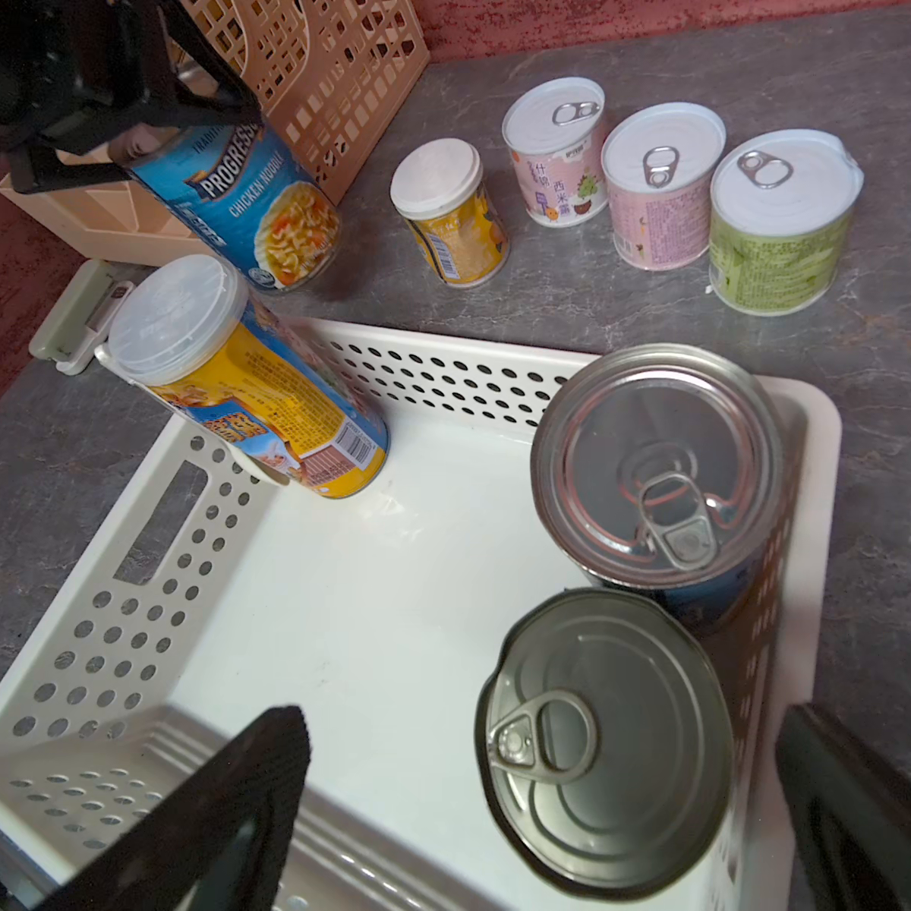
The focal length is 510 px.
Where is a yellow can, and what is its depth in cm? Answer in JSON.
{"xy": [196, 339], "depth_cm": 22.3}
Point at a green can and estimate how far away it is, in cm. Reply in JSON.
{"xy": [788, 181], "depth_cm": 27.9}
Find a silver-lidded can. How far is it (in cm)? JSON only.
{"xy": [657, 444], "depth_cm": 17.9}
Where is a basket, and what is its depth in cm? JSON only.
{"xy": [226, 605], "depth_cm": 32.8}
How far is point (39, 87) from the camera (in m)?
0.227
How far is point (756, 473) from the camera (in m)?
0.164
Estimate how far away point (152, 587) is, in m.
0.292
